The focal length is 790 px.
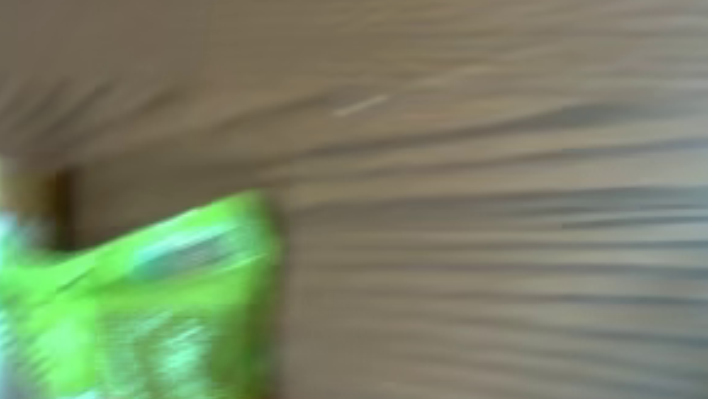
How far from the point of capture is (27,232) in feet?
1.184

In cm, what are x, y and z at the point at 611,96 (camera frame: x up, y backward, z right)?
(3.0, -22.9, 7.5)

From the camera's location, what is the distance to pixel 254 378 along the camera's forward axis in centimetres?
29.6

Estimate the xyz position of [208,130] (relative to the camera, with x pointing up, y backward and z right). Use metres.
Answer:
(0.027, -0.329, -0.059)

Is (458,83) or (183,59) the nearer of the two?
(458,83)

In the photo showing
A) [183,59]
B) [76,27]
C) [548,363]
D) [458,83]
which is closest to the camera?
[548,363]

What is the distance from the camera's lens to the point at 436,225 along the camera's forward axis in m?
0.262

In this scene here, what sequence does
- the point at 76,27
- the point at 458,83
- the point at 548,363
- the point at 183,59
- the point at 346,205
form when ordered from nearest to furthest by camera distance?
the point at 548,363
the point at 458,83
the point at 346,205
the point at 183,59
the point at 76,27

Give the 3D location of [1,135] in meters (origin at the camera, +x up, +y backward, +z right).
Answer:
(0.032, -0.421, -0.181)

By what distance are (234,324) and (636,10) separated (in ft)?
0.568

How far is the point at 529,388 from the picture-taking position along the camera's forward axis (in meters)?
0.239

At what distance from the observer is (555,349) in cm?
23.4

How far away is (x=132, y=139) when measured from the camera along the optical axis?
1.174ft

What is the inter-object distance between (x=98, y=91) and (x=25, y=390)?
0.141m

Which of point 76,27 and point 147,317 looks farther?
point 76,27

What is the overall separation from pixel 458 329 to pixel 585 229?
0.054 meters

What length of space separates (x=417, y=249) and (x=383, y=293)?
2.1cm

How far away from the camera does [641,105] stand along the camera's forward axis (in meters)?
0.224

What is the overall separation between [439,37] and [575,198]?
7.2cm

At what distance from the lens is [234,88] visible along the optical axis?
321 mm

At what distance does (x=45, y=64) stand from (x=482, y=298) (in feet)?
0.859

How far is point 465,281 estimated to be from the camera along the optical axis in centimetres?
25.4

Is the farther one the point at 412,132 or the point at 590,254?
the point at 412,132
